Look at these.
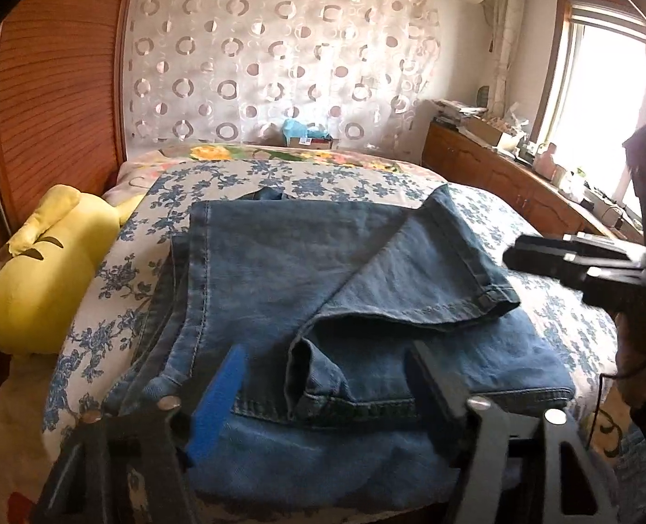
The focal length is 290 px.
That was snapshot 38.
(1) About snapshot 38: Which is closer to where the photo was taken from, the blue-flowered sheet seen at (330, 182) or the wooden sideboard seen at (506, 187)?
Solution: blue-flowered sheet
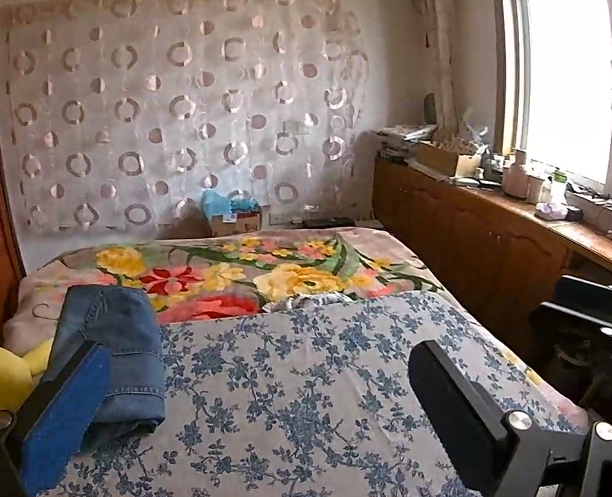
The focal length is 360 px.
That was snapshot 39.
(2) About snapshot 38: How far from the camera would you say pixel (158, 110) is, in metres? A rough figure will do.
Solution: 1.5
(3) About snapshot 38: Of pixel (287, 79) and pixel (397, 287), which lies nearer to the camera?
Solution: pixel (397, 287)
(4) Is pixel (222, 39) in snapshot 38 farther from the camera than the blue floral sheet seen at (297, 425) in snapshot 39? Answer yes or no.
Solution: yes
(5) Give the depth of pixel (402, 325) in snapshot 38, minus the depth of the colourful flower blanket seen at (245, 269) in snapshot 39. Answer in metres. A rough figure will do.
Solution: -1.1
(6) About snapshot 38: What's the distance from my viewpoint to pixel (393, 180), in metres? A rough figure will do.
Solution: 0.5
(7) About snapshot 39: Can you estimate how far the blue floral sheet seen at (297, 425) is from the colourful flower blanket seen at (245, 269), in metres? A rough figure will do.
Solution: 0.9
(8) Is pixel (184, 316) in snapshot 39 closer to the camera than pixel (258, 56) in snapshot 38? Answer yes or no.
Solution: yes
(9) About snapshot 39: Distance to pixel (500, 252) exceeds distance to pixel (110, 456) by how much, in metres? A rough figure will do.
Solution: 1.2
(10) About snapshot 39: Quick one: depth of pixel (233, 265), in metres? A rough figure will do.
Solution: 1.3
